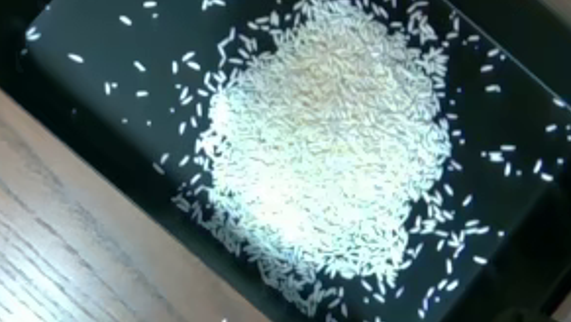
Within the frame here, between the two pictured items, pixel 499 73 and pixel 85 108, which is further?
pixel 499 73

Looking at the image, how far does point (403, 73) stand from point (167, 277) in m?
0.153

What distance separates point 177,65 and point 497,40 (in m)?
0.162

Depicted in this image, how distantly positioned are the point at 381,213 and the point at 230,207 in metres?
0.074

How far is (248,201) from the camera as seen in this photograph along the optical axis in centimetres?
31.2

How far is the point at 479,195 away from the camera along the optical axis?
1.087 ft

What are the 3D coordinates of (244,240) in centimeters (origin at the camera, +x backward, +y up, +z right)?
(-31.1, -3.8, -2.1)

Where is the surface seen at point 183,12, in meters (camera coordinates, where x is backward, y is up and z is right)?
(-0.307, 0.073, -0.051)

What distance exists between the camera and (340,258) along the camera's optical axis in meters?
0.319

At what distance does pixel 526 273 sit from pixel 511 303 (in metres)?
0.017

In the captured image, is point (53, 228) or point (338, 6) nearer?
point (53, 228)

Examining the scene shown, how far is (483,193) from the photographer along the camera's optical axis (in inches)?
13.06

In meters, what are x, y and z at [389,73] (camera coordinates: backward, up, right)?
(-0.325, 0.044, 0.050)

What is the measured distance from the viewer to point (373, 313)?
1.057 ft

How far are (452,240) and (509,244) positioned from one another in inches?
1.10

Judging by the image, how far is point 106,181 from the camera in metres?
0.301

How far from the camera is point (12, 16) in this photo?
281 mm

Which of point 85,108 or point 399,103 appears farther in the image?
point 399,103

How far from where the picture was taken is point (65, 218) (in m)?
0.299

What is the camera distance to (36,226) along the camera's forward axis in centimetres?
29.6

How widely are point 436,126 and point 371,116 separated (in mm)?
33
